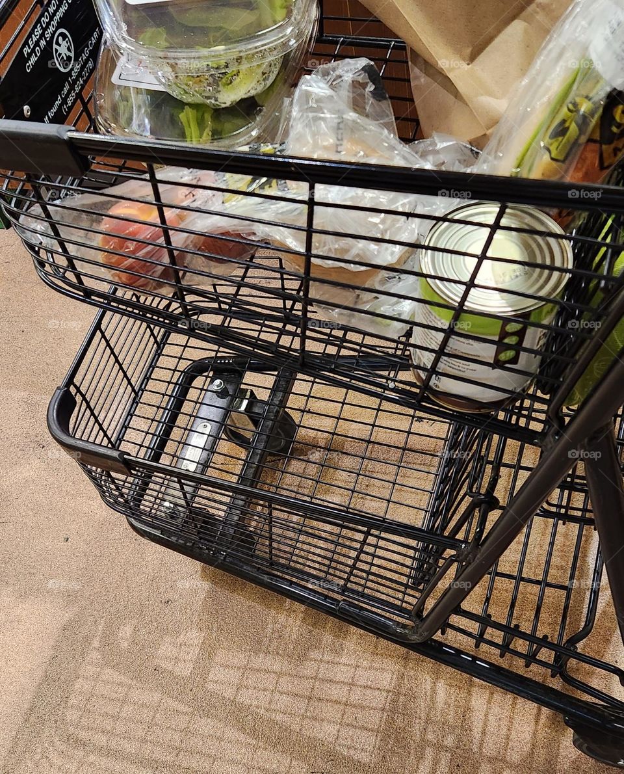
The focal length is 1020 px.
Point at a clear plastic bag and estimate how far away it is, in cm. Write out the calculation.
Pixel: (360, 221)
Opposite edges: (351, 61), (372, 333)
Apparent span = √((372 − 351)² + (333 − 61)²) = 273 px
Real span ≈ 22.4 cm
Distance from the camera = focal length × real span ÷ apparent span = 1020 × 22.4 ÷ 273 = 83.7 cm
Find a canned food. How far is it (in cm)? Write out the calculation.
Pixel: (487, 302)
Opposite edges: (457, 408), (513, 207)
Apparent span = √((513 − 457)² + (408 − 207)²) = 209 px
Real span ≈ 14.7 cm
Distance from the camera = focal length × real span ÷ apparent span = 1020 × 14.7 ÷ 209 = 71.7 cm
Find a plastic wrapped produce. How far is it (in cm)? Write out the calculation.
Pixel: (142, 232)
Opposite edges: (21, 232), (246, 227)
Apparent span = √((246 − 21)² + (232 − 227)²) = 225 px
Real span ≈ 18.4 cm
Distance from the camera = focal length × real span ÷ apparent span = 1020 × 18.4 ÷ 225 = 83.4 cm
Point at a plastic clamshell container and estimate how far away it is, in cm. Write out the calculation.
Pixel: (174, 115)
Opposite edges: (95, 90), (277, 131)
Apparent span = √((277 − 95)² + (131 − 90)²) = 187 px
Real span ≈ 15.9 cm
Distance from the camera = focal length × real span ÷ apparent span = 1020 × 15.9 ÷ 187 = 86.7 cm
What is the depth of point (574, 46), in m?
0.733
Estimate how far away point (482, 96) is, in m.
0.820
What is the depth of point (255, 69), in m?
0.836
